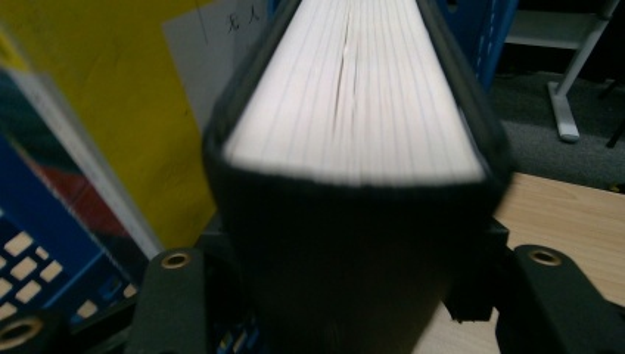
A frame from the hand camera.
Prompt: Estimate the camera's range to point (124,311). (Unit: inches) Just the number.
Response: 2.6

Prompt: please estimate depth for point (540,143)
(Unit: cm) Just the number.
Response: 136.8

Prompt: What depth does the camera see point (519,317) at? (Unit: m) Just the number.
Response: 0.062

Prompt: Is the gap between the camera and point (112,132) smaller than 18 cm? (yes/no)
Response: yes

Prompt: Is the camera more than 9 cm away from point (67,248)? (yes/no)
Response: yes

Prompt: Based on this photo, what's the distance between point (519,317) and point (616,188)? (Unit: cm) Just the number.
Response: 152.1

